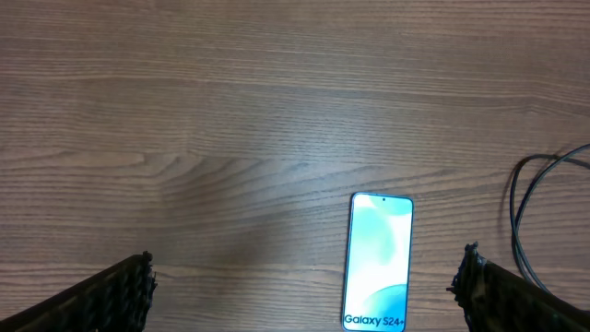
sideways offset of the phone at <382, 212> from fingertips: Right: 10.2 centimeters.
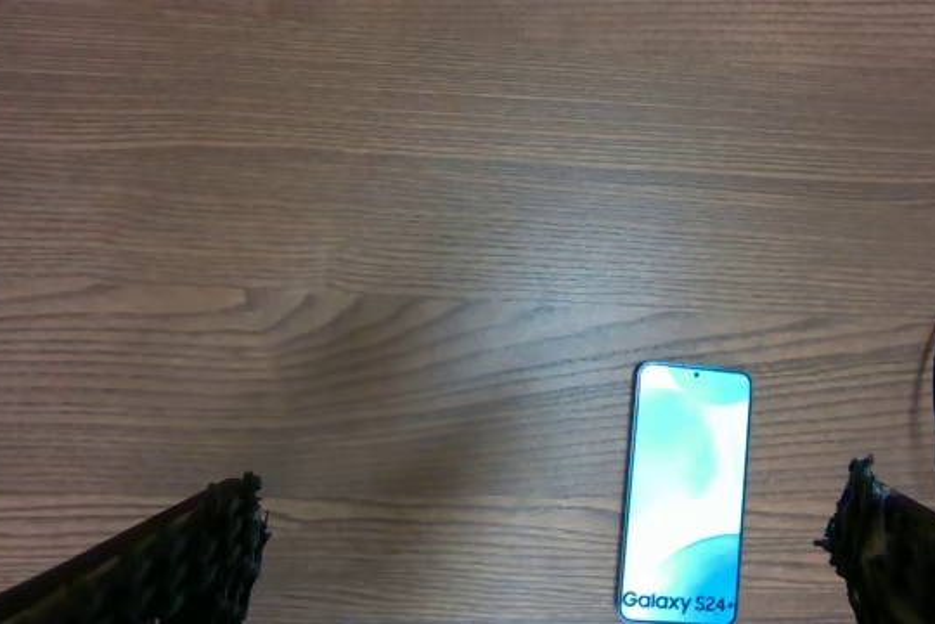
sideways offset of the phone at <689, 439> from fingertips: Right: 9.9 centimeters.
